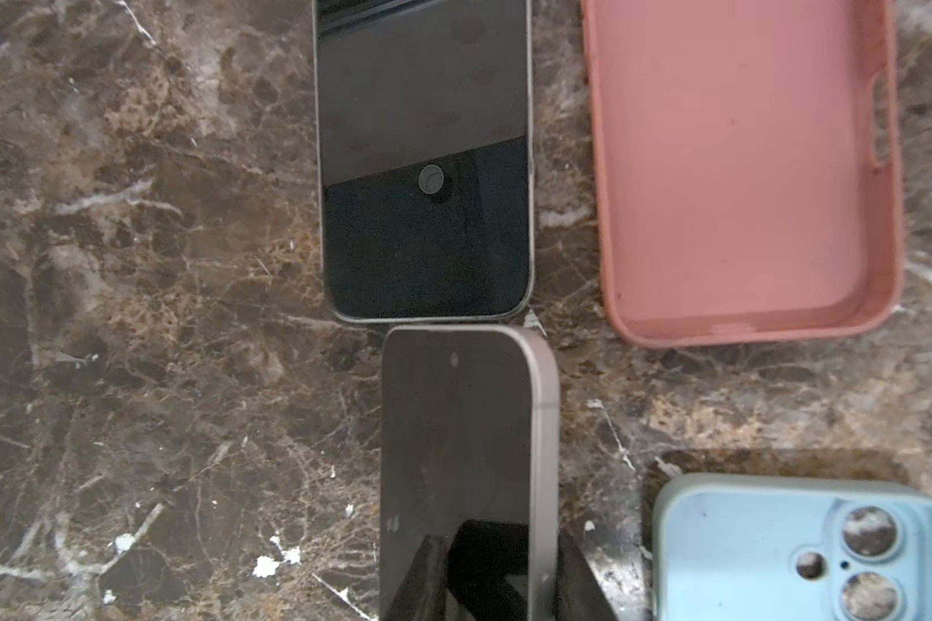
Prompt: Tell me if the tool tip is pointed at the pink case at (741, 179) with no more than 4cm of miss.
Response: No

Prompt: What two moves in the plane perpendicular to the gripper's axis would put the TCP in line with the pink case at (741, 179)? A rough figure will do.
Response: Right: 0.07m and up: 0.08m.

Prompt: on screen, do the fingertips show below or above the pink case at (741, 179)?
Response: Below.

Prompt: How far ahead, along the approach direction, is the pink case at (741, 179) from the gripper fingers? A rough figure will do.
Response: Approximately 0.06m.

